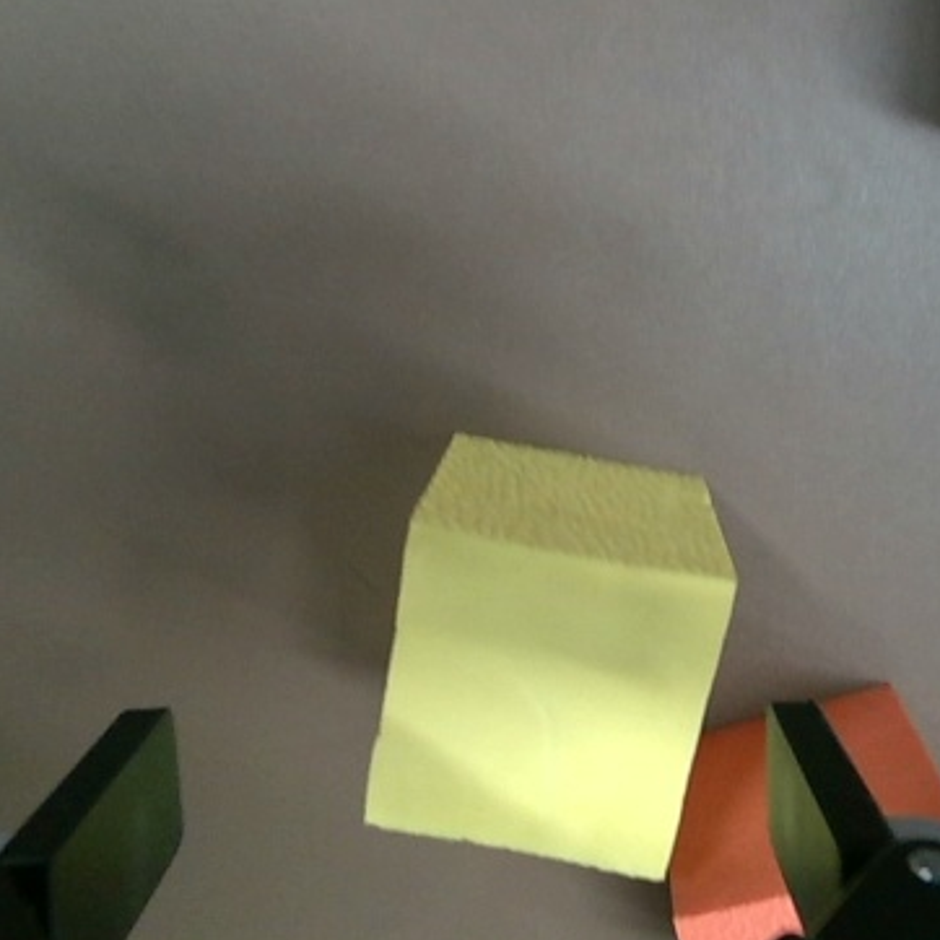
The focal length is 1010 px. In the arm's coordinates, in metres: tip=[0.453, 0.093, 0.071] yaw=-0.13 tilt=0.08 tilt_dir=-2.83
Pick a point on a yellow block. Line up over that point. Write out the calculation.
Yellow block: pixel (567, 580)
Going straight down, the gripper lands at: (487, 669)
Error right in the image ~ 0.014 m
Error up in the image ~ 0.017 m
Image right, in the arm's axes = (cos(yaw), sin(yaw)) = (cos(-0.13), sin(-0.13)) = (0.992, -0.130)
Image up, in the arm's axes = (-sin(yaw), cos(yaw)) = (0.130, 0.992)
Move = error right * image right + error up * image up = 0.014 * (0.992, -0.130) + 0.017 * (0.130, 0.992) = (0.016, 0.015) m
New position = tip + move = (0.453, 0.093) + (0.016, 0.015) = (0.469, 0.108) m
Distance to move = sqrt(0.016**2 + 0.015**2) = 0.022 m
Already lined up (within 0.02 m)? 0.022 >= 0.02, so no
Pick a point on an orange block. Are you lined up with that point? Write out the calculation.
Orange block: pixel (733, 907)
Going straight down, the gripper lands at: (487, 669)
Error right in the image ~ 0.045 m
Error up in the image ~ -0.048 m
Image right, in the arm's axes = (cos(yaw), sin(yaw)) = (cos(-0.13), sin(-0.13)) = (0.992, -0.130)
Image up, in the arm's axes = (-sin(yaw), cos(yaw)) = (0.130, 0.992)
Move = error right * image right + error up * image up = 0.045 * (0.992, -0.130) + (-0.048) * (0.130, 0.992) = (0.038, -0.053) m
New position = tip + move = (0.453, 0.093) + (0.038, -0.053) = (0.491, 0.040) m
Distance to move = sqrt(0.038**2 + (-0.053)**2) = 0.065 m
Lined up (within 0.02 m)? 0.065 >= 0.02, so no
